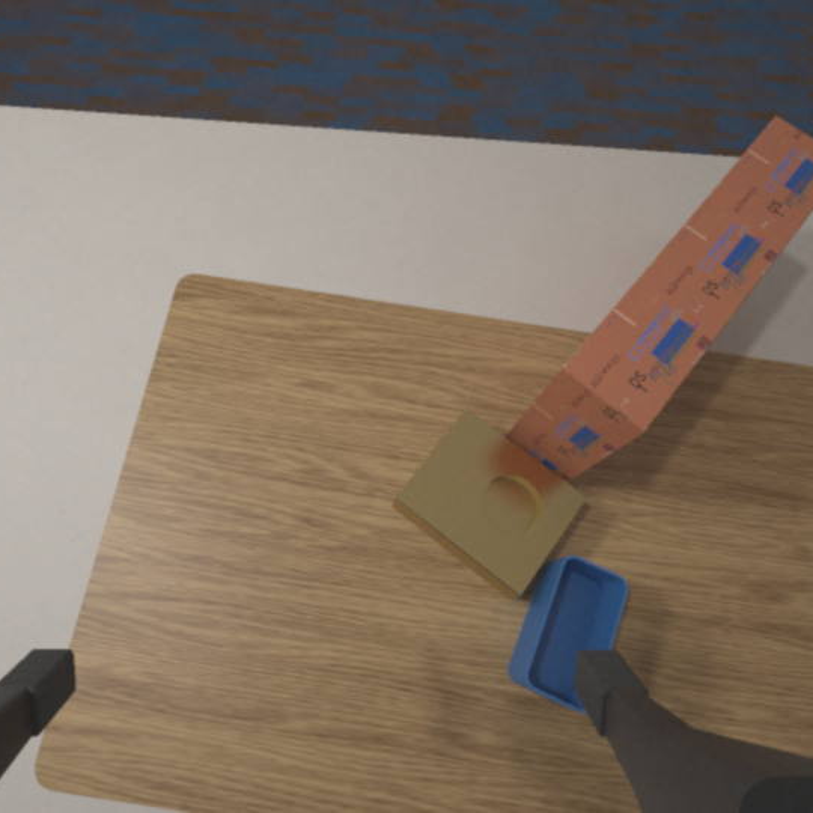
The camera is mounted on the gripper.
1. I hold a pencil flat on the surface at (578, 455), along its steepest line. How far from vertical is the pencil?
0°.
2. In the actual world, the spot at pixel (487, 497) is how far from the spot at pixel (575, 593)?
8.6 cm.
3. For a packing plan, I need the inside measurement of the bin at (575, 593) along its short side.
3.8 cm.
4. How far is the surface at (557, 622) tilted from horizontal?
0°.
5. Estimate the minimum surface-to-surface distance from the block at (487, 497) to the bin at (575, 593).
0.7 cm.
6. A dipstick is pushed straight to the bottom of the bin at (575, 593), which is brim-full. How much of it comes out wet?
3.9 cm.
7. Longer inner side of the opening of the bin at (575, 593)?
7.8 cm.
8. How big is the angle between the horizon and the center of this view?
70°.
